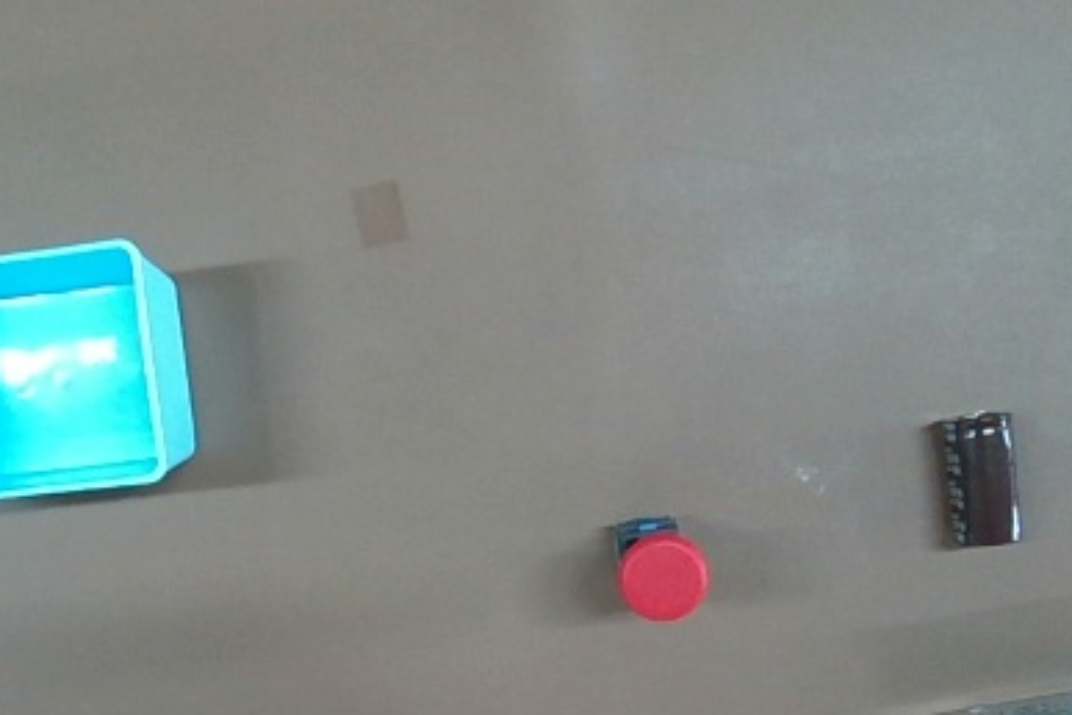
| width of the red button | 3.8 cm |
